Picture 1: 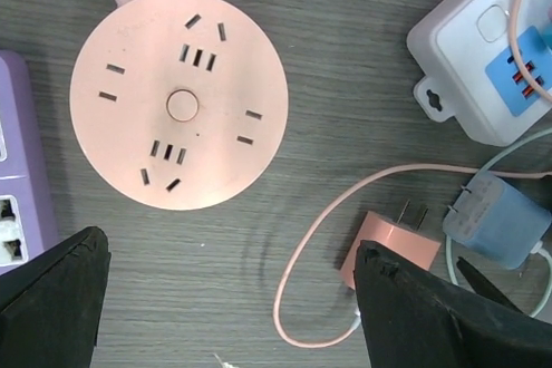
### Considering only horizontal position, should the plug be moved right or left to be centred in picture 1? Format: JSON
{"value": "left"}

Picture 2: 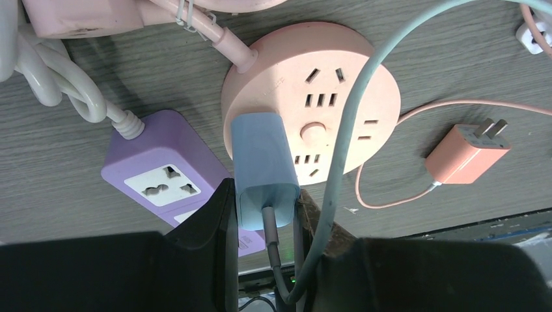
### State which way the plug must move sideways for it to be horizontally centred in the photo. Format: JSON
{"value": "left"}

